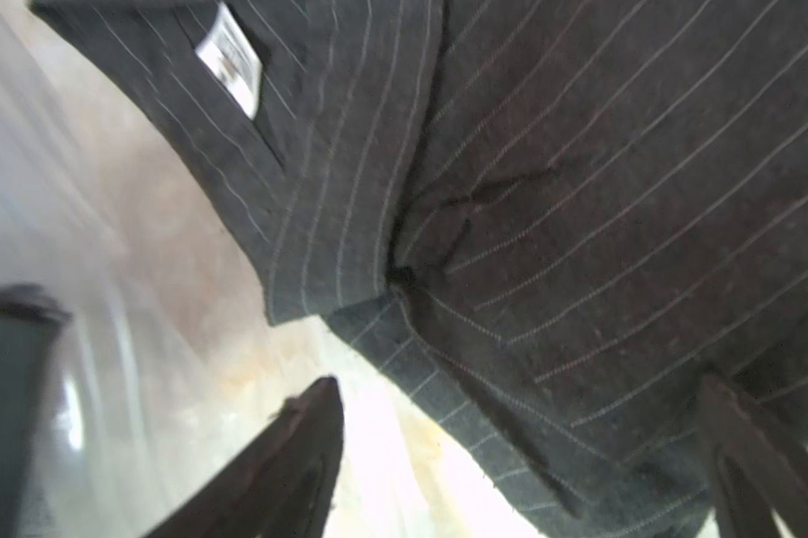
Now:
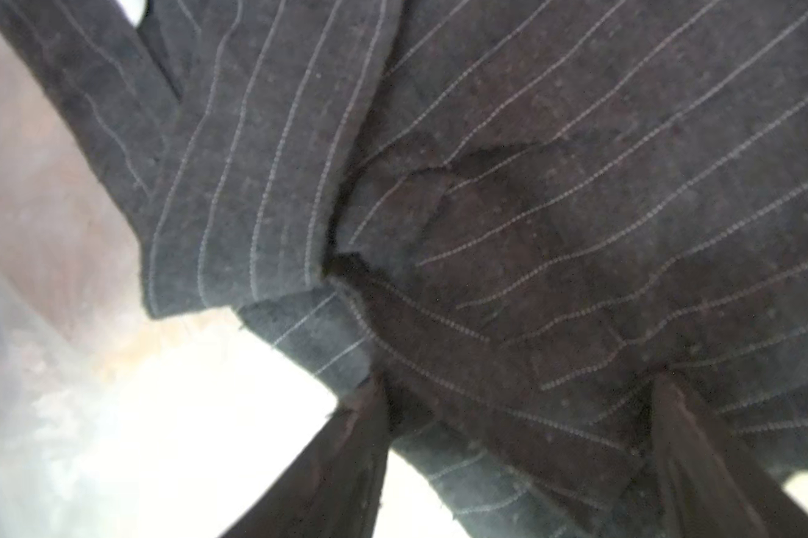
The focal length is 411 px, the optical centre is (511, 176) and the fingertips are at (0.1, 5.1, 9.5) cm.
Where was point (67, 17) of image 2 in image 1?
[206, 116]
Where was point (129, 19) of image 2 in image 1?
[247, 114]
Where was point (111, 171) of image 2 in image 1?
[237, 223]
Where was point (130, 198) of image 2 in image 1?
[250, 241]
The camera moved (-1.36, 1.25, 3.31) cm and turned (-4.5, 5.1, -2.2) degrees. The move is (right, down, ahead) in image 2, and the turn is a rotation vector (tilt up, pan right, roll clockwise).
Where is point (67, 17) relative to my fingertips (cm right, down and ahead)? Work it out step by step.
In image 1: (206, 116)
Lens distortion: small, but non-square pixels can throw off triangulation
Estimated depth ≈ 12.2 cm
Right of the camera ≈ -13.2 cm
Down from the camera ≈ -4.4 cm
Offset = (right, down, depth) - fingertips = (-13.2, -4.4, 12.2) - (0.1, 5.1, 9.5) = (-13.3, -9.5, 2.7) cm
Between the fingers? no
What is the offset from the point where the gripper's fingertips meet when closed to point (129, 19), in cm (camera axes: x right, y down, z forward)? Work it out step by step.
In image 1: (247, 114)
Lens distortion: small, but non-square pixels can throw off triangulation
Estimated depth ≈ 11.8 cm
Right of the camera ≈ -11.0 cm
Down from the camera ≈ -4.2 cm
Offset = (right, down, depth) - fingertips = (-11.0, -4.2, 11.8) - (0.1, 5.1, 9.5) = (-11.1, -9.3, 2.3) cm
Between the fingers? no
